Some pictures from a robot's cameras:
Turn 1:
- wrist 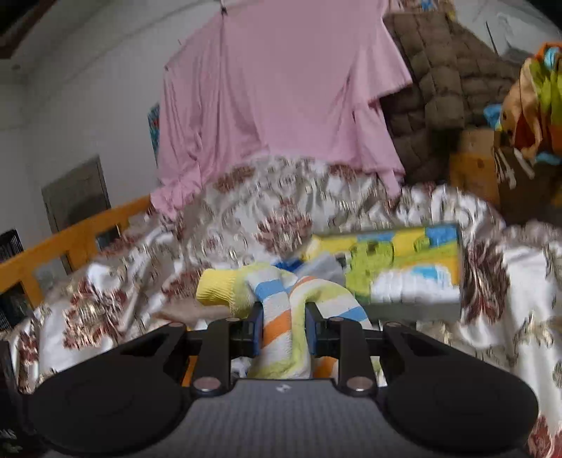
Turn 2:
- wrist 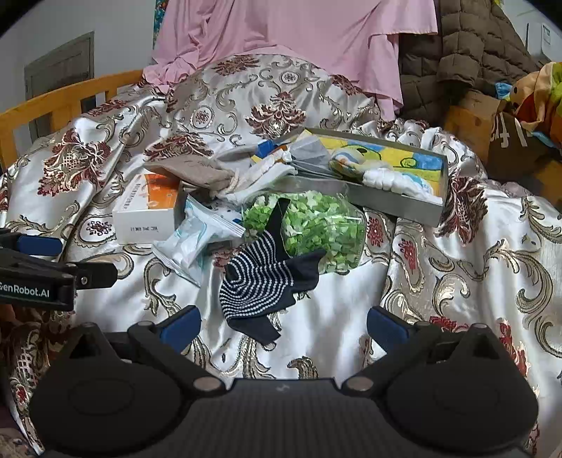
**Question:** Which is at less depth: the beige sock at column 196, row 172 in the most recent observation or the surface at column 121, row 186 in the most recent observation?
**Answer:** beige sock at column 196, row 172 in the most recent observation

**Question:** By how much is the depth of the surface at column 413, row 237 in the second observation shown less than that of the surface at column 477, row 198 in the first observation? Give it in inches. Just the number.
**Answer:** 5.7

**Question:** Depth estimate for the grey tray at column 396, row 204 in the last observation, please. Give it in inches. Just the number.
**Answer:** 12.9

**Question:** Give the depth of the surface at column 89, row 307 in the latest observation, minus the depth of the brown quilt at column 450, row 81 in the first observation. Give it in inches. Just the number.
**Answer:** -12.0

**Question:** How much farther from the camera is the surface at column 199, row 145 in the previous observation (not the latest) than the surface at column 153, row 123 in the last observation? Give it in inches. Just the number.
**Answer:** 25.9

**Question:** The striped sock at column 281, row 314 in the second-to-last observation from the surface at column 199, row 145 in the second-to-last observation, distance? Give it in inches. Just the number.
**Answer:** 48.7

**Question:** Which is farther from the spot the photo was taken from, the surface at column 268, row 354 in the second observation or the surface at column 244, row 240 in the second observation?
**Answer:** surface at column 244, row 240 in the second observation

